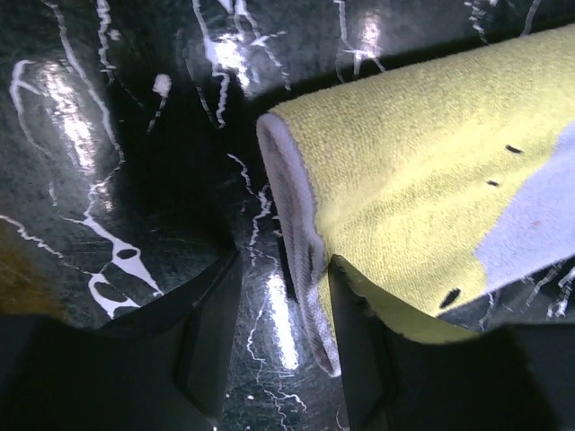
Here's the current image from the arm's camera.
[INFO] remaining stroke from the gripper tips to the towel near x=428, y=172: 0.024 m
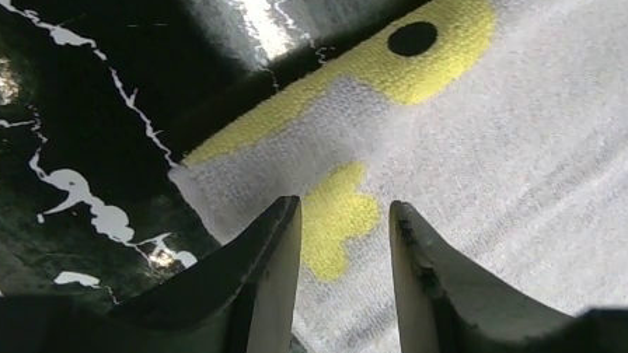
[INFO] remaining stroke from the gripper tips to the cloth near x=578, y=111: 0.057 m
